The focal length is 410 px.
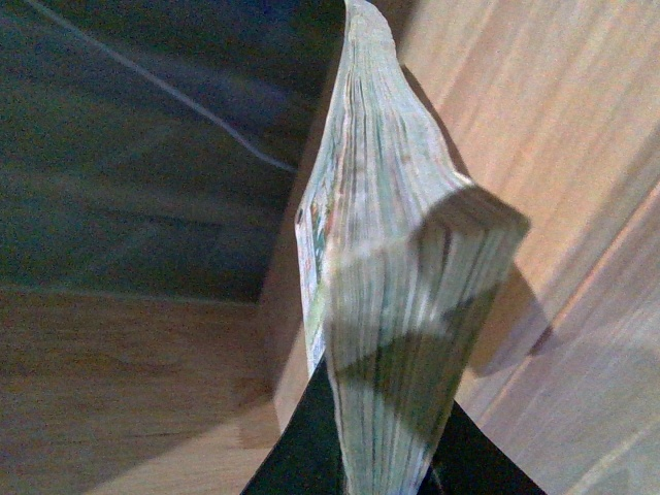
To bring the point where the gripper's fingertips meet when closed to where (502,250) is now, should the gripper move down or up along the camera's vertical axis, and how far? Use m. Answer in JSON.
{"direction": "up", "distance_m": 0.023}

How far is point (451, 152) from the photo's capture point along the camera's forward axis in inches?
7.62

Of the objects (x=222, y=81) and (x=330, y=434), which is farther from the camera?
(x=222, y=81)

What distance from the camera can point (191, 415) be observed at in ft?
1.151

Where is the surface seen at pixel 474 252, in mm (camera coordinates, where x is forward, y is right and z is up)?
(58, 20, 0)

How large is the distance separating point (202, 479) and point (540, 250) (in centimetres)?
29.4

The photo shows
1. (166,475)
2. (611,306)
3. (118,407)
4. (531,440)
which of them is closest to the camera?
(611,306)

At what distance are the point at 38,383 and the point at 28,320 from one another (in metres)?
0.079

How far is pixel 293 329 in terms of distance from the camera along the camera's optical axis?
361 mm

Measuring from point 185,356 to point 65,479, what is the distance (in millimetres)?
140

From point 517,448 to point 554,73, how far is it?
0.563ft

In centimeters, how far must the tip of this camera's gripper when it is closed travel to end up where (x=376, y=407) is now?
4.1

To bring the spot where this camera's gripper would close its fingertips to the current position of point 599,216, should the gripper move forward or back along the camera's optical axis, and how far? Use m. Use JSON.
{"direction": "forward", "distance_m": 0.027}

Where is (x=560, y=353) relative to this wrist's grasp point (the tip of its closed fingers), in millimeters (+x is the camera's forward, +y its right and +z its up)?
(62, 84, -18)

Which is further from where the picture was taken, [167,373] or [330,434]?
[167,373]

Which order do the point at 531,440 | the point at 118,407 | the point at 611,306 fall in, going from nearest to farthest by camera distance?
the point at 611,306
the point at 531,440
the point at 118,407

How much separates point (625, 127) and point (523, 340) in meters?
0.079

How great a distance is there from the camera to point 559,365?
0.168 meters

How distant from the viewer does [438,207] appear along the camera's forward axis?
6.1cm

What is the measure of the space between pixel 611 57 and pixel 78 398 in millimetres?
401

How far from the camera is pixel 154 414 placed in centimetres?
34.1

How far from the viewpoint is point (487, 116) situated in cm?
17.5

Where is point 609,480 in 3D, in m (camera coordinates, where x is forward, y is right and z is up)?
(0.281, 0.193, -0.158)

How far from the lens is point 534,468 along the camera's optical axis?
22.6 centimetres

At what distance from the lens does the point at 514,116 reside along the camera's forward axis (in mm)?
161

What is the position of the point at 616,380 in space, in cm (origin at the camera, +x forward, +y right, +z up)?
(19.3, 13.6, -6.1)
